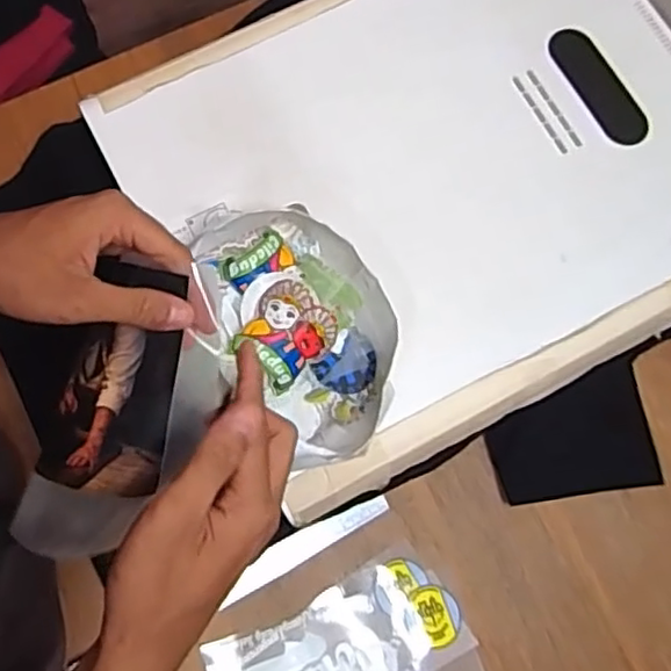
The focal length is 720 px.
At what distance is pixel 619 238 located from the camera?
2.115 feet

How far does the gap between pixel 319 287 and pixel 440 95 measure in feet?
0.708

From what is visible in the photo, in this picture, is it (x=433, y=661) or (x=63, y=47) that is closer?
(x=433, y=661)

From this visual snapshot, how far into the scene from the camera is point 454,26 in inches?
25.57

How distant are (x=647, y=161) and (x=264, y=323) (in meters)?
0.371

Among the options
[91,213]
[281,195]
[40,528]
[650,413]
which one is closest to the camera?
[91,213]

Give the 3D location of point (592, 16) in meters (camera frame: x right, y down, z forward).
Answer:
(0.235, -0.298, 0.678)

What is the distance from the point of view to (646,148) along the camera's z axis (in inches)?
26.04

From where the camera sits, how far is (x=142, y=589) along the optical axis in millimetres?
330

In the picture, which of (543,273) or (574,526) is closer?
(543,273)

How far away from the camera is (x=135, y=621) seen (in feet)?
1.080

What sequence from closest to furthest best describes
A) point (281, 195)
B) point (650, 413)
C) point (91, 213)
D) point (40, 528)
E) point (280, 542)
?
point (91, 213), point (40, 528), point (281, 195), point (280, 542), point (650, 413)

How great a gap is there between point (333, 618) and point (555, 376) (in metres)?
0.311

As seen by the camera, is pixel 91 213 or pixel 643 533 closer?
pixel 91 213

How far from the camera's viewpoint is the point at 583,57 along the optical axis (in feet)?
2.196

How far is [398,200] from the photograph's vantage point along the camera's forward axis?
62.0 cm

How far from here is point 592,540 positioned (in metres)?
0.773

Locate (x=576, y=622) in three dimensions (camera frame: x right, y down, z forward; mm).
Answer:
(220, 266, 756)

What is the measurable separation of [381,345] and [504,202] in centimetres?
18.0

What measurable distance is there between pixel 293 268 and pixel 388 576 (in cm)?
33.8

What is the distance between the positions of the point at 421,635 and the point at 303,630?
11.1cm

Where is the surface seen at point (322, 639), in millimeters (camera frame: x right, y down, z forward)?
(-18, 280, 712)

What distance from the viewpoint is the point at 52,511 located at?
0.411m
